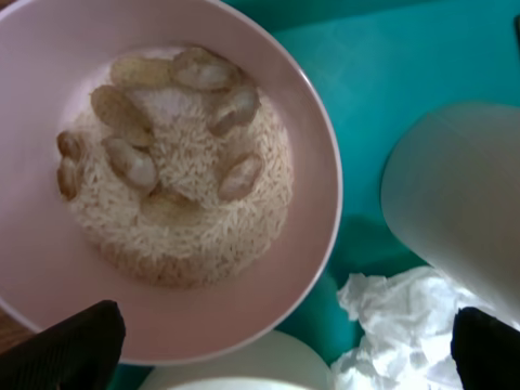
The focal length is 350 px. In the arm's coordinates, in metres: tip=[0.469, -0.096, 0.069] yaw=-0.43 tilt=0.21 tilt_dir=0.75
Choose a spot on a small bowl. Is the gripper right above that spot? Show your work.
Small bowl: pixel (46, 42)
Where the gripper would land: (277, 254)
Error right in the image ~ -0.070 m
Error up in the image ~ 0.074 m
Image right, in the arm's axes = (cos(yaw), sin(yaw)) = (cos(-0.43), sin(-0.43)) = (0.909, -0.417)
Image up, in the arm's axes = (-sin(yaw), cos(yaw)) = (0.417, 0.909)
Move = error right * image right + error up * image up = -0.070 * (0.909, -0.417) + 0.074 * (0.417, 0.909) = (-0.033, 0.096) m
Goal = tip + move = (0.469, -0.096) + (-0.033, 0.096) = (0.436, 0.000) m
Length of the move = sqrt((-0.033)**2 + 0.096**2) = 0.102 m
Lined up (within 0.02 m)? 0.102 >= 0.02, so no
